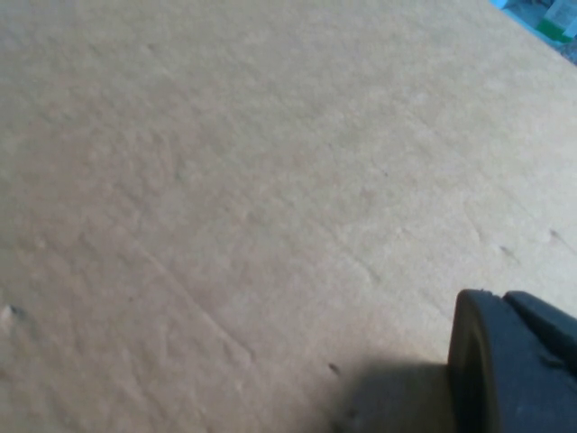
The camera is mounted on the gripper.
The spot at (508, 376) sits 3.2 inches from the camera.
In this image, the depth of the spot at (537, 321) is roughly 3.9 inches.
The spot at (350, 50) is at a depth of 7.6 inches.
The spot at (451, 325) and the spot at (518, 409) sit about 2.3 inches from each other.
